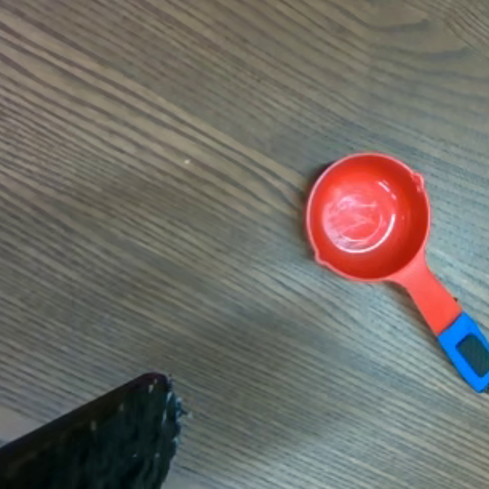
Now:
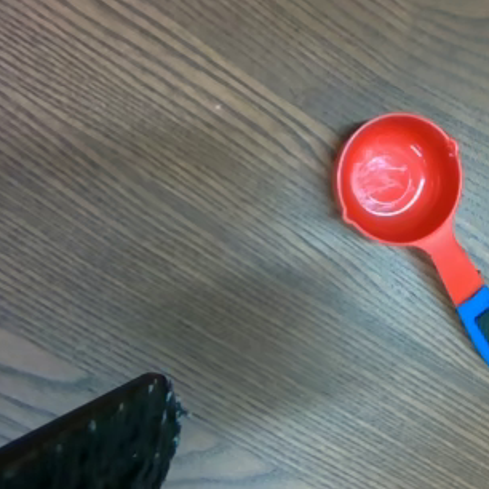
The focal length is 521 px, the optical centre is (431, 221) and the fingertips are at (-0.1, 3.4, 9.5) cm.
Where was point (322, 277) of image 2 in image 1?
[302, 318]
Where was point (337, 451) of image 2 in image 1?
out of view
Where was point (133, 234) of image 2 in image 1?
[111, 293]
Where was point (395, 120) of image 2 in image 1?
[360, 160]
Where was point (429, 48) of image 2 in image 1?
[389, 86]
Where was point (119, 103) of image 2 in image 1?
[88, 166]
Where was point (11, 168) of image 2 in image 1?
out of view
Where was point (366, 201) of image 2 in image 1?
[339, 240]
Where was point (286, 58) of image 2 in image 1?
[250, 108]
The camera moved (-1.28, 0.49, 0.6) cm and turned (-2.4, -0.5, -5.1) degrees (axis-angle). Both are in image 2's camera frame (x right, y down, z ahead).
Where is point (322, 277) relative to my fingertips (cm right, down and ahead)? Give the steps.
In image 1: (302, 318)
Lens distortion: small
Corrected for the turn = (302, 318) rotated by (2.4, 0.5, 5.1) degrees = (301, 284)
Disparity in x = 301 - 322 = -21 px
Pixels from centre = 301 - 431 = -130 px
Depth = (focal length * move right - pixels from centre * move ahead) / disparity = (521 * (-1.28) - (-130) * 0.6) / (-21) = (-666.88 - (-78)) / (-21) = -588.88 / (-21) = 28.0 cm
Right of the camera = (x - centre x) * depth / focal length = (322 - 431) * 28.0 / 521 = -5.9 cm
Down from the camera = (y - centre y) * depth / focal length = (277 - 221) * 28.0 / 521 = 3.0 cm
From the fingertips = (right, down, depth) - fingertips = (-5.9, 3.0, 28.0) - (-0.1, 3.4, 9.5) = (-5.8, -0.4, 18.5) cm
Would the fingertips close on that exact spot? no
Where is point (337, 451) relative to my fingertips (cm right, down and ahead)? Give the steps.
In image 1: out of view, so can't triangulate
Depth by eye ≈ 27.2 cm
Right of the camera = (x - centre x) * depth / focal length = (337 - 431) * 27.2 / 521 = -4.9 cm
Down from the camera = (y - centre y) * depth / focal length = (451 - 221) * 27.2 / 521 = 12.0 cm
From the fingertips = (right, down, depth) - fingertips = (-4.9, 12.0, 27.2) - (-0.1, 3.4, 9.5) = (-4.8, 8.6, 17.7) cm
Would the fingertips close on that exact spot? no
